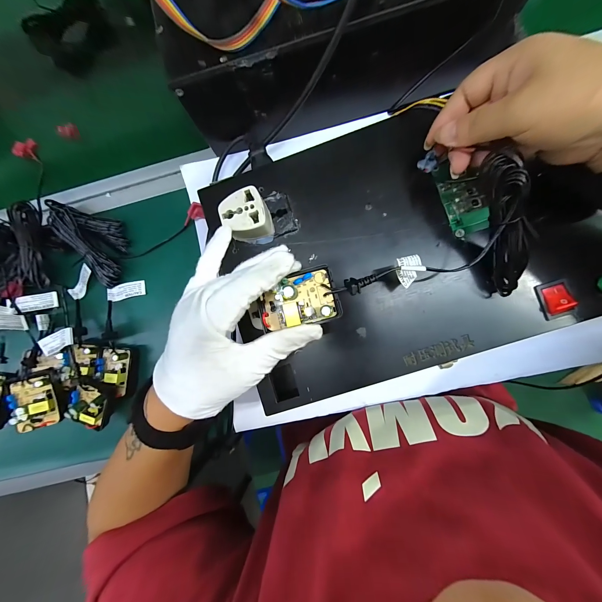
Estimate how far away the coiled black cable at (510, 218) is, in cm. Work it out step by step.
Edges: (495, 142), (510, 294)
Real span ≈ 11.3 cm
Apparent span = √((510 − 495)² + (294 − 142)²) = 153 px
Focal length ≈ 260 px
Distance = focal length × real span / apparent span = 260 × 11.3 / 153 = 19.2 cm
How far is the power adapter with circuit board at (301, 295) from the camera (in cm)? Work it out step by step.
Edges: (249, 308), (337, 290)
Real span ≈ 6.3 cm
Apparent span = √((337 − 249)² + (308 − 290)²) = 90 px
Distance = focal length × real span / apparent span = 260 × 6.3 / 90 = 18.2 cm
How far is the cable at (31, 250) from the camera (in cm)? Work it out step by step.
Edges: (21, 201), (38, 288)
Real span ≈ 10.0 cm
Apparent span = √((38 − 21)² + (288 − 201)²) = 89 px
Distance = focal length × real span / apparent span = 260 × 10.0 / 89 = 29.2 cm
